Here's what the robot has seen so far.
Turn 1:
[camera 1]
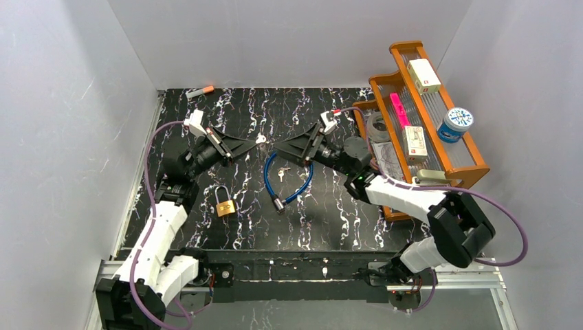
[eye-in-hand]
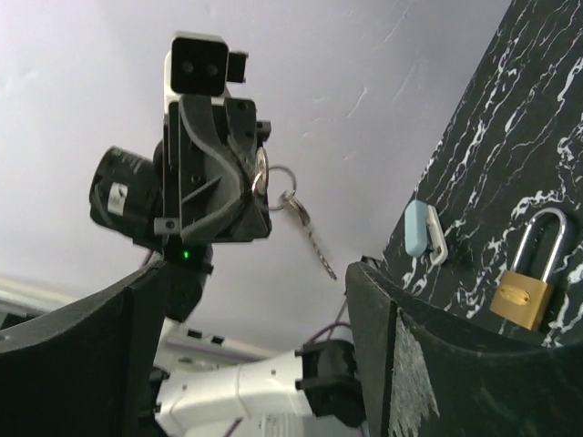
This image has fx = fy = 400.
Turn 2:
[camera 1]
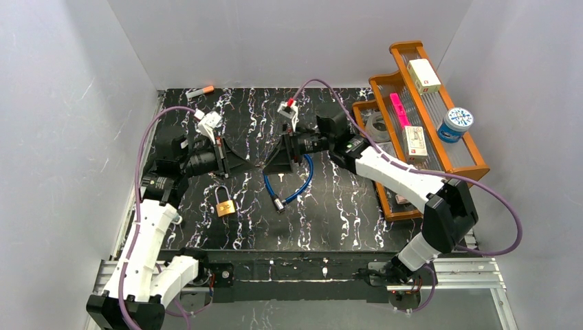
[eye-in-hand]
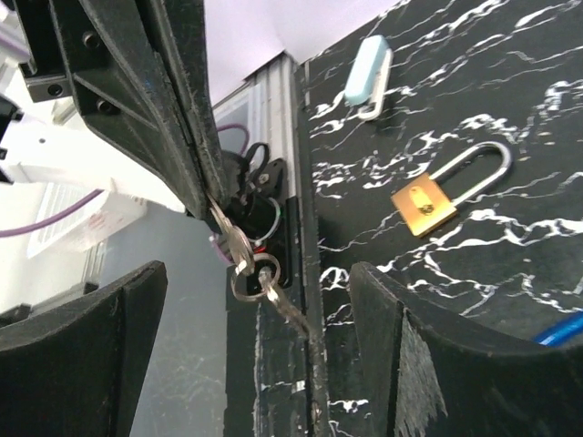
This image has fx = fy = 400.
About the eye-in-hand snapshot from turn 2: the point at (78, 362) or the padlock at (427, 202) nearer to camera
Closer: the point at (78, 362)

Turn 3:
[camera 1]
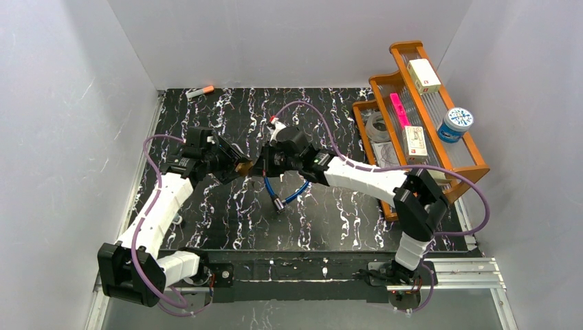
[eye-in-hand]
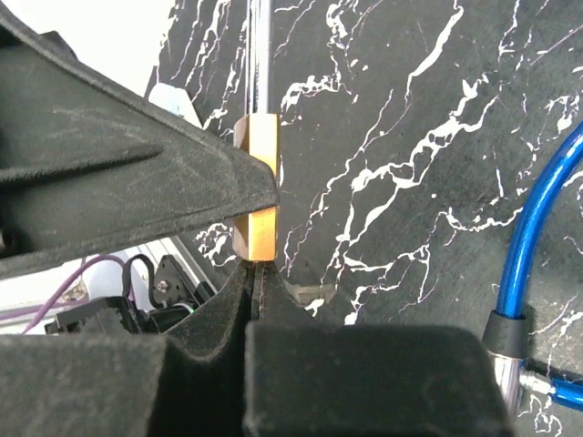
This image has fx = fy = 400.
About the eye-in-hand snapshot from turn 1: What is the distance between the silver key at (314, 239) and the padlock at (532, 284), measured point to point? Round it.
I'd say 43 centimeters.

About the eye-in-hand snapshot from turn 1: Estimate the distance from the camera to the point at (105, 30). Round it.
About 60 centimeters.

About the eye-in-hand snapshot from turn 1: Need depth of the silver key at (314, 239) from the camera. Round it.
The camera is 76 centimeters from the silver key at (314, 239).

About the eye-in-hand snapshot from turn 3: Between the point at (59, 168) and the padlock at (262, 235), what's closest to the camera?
Should be the point at (59, 168).

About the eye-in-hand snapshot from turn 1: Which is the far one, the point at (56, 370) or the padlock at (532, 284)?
The padlock at (532, 284) is the more distant one.

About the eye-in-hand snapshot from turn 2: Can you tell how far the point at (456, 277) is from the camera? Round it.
It's about 37 centimeters away.

